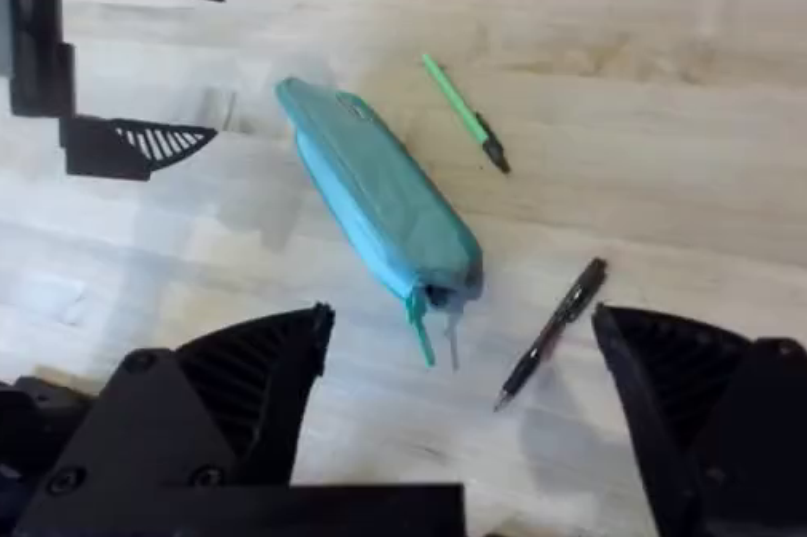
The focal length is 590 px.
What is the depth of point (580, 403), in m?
0.445
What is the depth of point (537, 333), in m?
0.466
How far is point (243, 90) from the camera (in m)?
0.606
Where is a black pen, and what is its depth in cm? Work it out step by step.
Position in the image: (572, 304)
Edges: (497, 409), (604, 260)
Apparent size = √((604 - 497)² + (409 - 260)²) = 183 px
Real size ≈ 14.4 cm
Depth = focal length · real size / apparent size = 590 · 14.4 / 183 = 46.4 cm
